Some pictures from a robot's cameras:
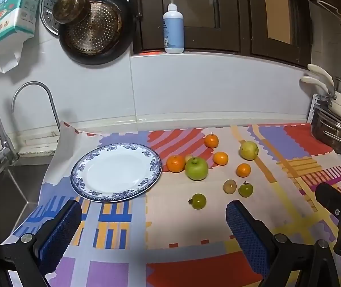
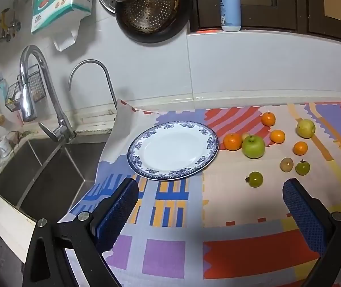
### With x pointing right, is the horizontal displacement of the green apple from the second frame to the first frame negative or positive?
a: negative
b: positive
a: negative

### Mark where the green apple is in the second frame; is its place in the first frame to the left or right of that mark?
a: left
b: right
a: left

